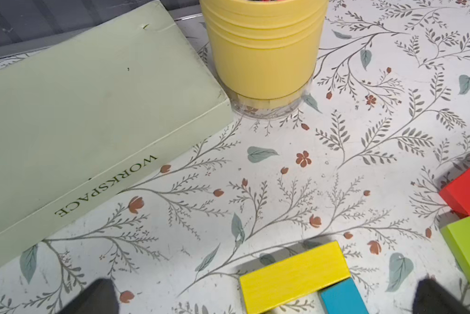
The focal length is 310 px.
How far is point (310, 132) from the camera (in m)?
0.344
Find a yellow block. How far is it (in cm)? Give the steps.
Pixel: (314, 269)
Opposite edges: (244, 297), (343, 257)
Apparent size = sqrt((343 - 244)^2 + (297 - 257)^2) = 107 px
Real size: about 8.8 cm
Depth = focal length * real size / apparent size = 310 * 8.8 / 107 = 25.5 cm
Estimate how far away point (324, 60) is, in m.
0.396
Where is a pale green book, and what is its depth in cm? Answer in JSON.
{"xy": [41, 138], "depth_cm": 29.9}
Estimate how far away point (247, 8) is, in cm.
22.2
